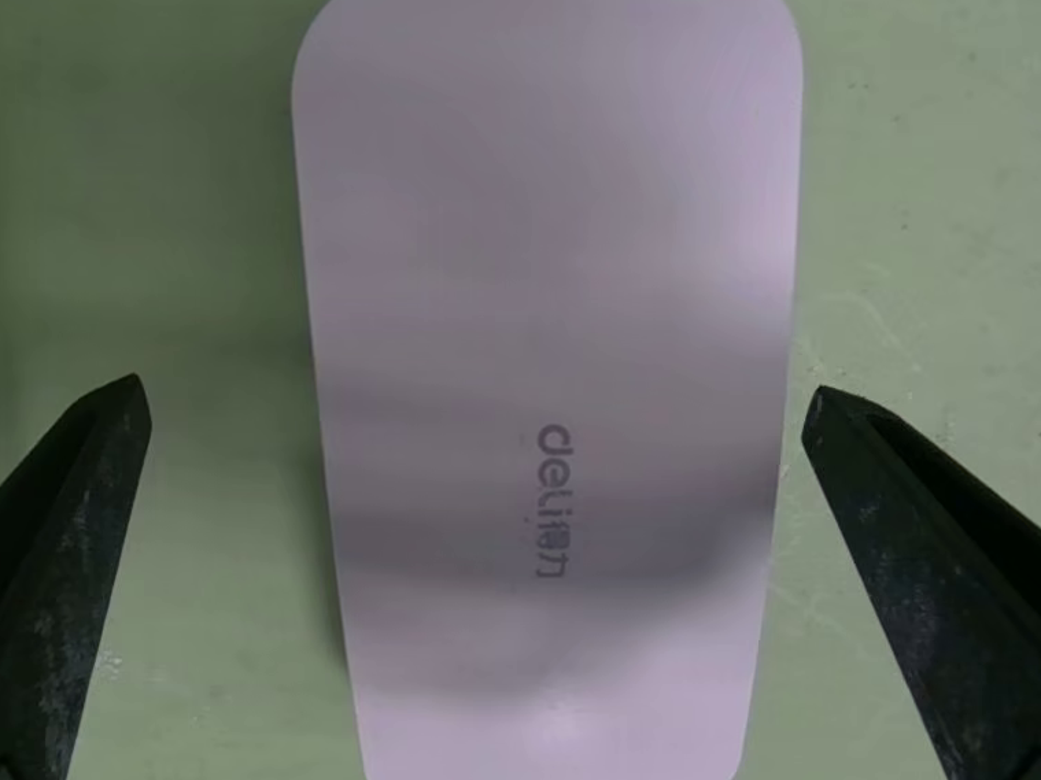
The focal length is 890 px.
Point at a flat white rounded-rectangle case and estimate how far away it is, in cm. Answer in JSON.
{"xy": [553, 377], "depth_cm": 11.3}
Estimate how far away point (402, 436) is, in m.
0.117
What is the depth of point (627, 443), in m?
0.115
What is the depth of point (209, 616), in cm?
16.4
